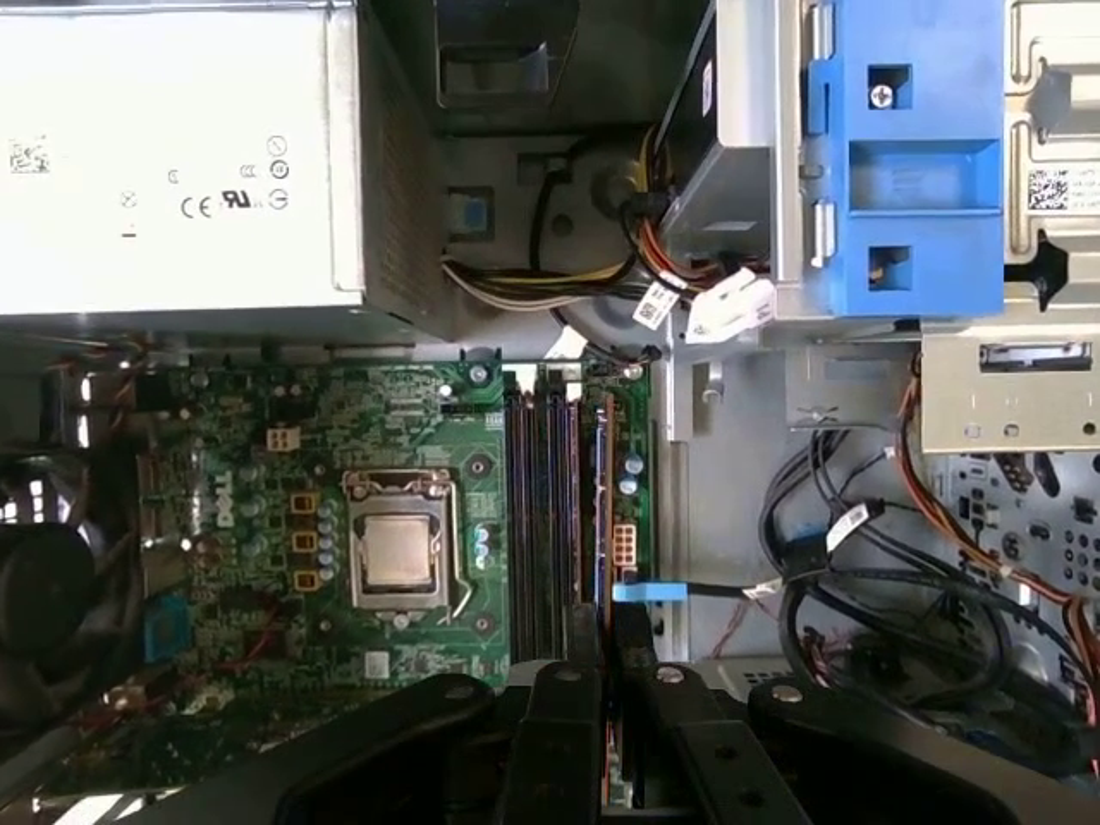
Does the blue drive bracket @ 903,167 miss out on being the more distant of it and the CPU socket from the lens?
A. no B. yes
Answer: B
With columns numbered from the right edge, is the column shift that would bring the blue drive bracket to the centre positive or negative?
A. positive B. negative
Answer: A
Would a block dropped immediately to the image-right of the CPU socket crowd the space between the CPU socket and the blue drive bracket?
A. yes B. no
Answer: A
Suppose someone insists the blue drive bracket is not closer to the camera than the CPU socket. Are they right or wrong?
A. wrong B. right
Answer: A
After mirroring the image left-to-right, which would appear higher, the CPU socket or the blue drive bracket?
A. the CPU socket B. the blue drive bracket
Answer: B
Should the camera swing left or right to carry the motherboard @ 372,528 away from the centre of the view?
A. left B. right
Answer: B
